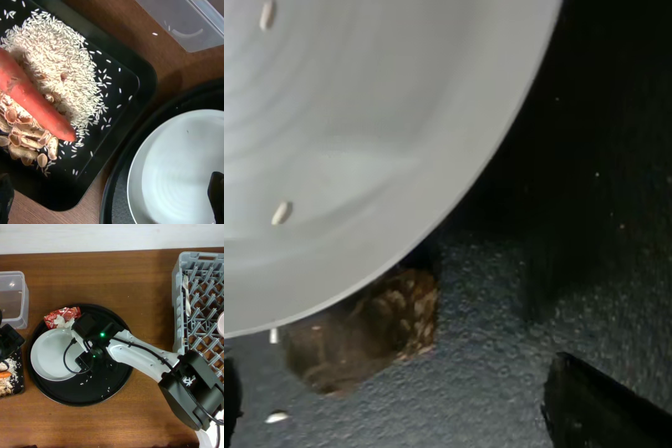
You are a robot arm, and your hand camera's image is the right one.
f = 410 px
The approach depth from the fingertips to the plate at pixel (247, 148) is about 35 mm.
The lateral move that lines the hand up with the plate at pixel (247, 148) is 39 mm left.
